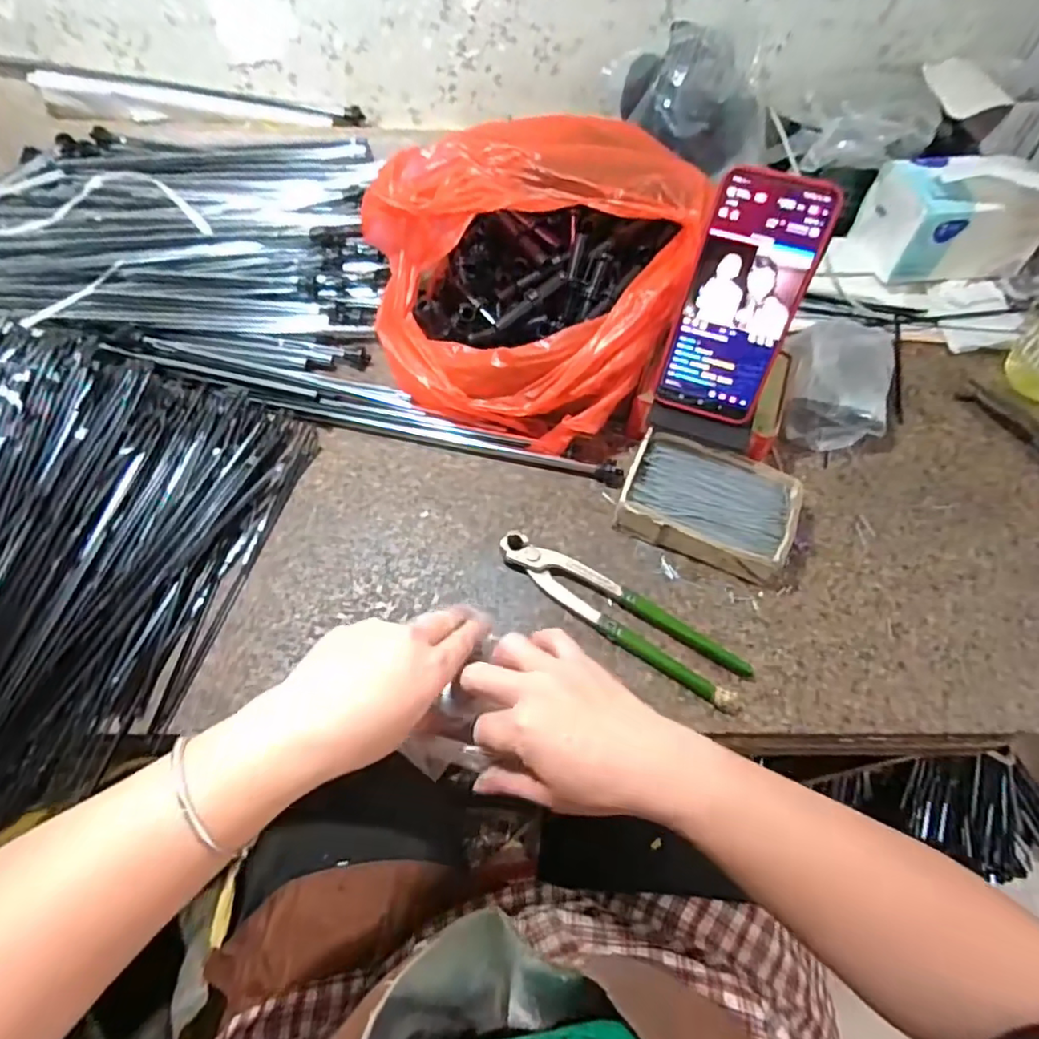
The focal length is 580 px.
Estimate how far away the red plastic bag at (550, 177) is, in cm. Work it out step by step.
Edge pixels: (361, 204), (711, 204)
True size ≈ 30.1 cm
Size in the image = 711 - 361 = 350 px
Depth = focal length × true size / size in the image = 580 × 30.1 / 350 = 49.9 cm
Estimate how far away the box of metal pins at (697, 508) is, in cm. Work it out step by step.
Edge pixels: (626, 475), (796, 542)
True size ≈ 14.5 cm
Size in the image = √((796 - 626)² + (542 - 475)²) = 183 px
Depth = focal length × true size / size in the image = 580 × 14.5 / 183 = 46.0 cm
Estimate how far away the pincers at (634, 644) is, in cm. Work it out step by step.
Edge pixels: (499, 543), (737, 695)
True size ≈ 20.8 cm
Size in the image = √((737 - 499)² + (695 - 543)²) = 282 px
Depth = focal length × true size / size in the image = 580 × 20.8 / 282 = 42.8 cm
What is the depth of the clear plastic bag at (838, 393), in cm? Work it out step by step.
Edge pixels: (836, 318), (836, 451)
True size ≈ 11.9 cm
Size in the image = 451 - 318 = 133 px
Depth = focal length × true size / size in the image = 580 × 11.9 / 133 = 51.9 cm
